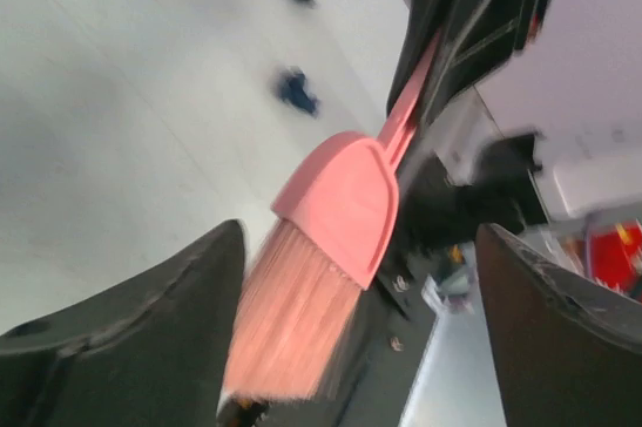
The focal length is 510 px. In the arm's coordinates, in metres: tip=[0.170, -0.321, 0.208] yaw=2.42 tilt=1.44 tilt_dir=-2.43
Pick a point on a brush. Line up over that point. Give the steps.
Brush: at (333, 208)
Going straight down, the gripper lands at: (287, 261)
Offset right in the image ≈ 0.013 m
Offset up in the image ≈ 0.022 m
Image right, in the arm's axes = (cos(yaw), sin(yaw)) = (cos(2.42), sin(2.42)) = (-0.751, 0.661)
Image up, in the arm's axes = (-sin(yaw), cos(yaw)) = (-0.661, -0.751)
Move = offset right × image right + offset up × image up = 0.013 × (-0.751, 0.661) + 0.022 × (-0.661, -0.751) = (-0.024, -0.008) m
New position = tip + move = (0.170, -0.321) + (-0.024, -0.008) = (0.146, -0.329) m
Length of the move = √((-0.024)² + (-0.008)²) = 0.025 m
Lined up to begin with (within 0.02 m)? 0.025 ≥ 0.02, so no
